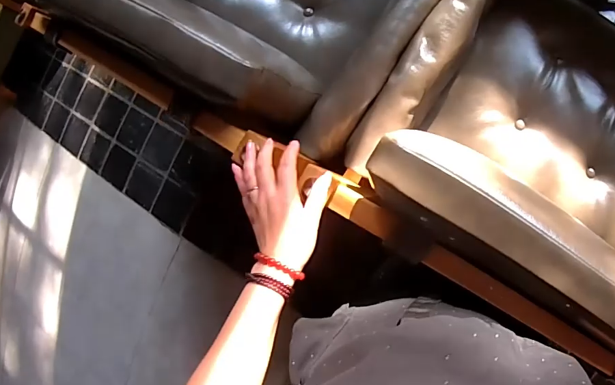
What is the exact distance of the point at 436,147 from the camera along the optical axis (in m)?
0.447

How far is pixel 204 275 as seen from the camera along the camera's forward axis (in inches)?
56.05

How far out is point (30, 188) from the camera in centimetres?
155.3

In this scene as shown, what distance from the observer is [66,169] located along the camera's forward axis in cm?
152.8

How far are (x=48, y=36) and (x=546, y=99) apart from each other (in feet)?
3.320

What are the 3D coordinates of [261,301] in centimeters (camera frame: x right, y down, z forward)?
(-4.9, 11.1, 42.6)

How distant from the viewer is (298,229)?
0.458 meters

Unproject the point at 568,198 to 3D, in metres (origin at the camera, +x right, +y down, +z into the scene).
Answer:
(0.554, -0.003, 0.780)

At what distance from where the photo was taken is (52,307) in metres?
1.525

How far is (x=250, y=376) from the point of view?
0.391 m

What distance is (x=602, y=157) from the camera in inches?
30.41

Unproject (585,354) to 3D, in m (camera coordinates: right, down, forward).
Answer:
(0.366, 0.208, 0.438)

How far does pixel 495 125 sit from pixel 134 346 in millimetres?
1465

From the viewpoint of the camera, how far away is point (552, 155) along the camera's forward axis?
2.593ft
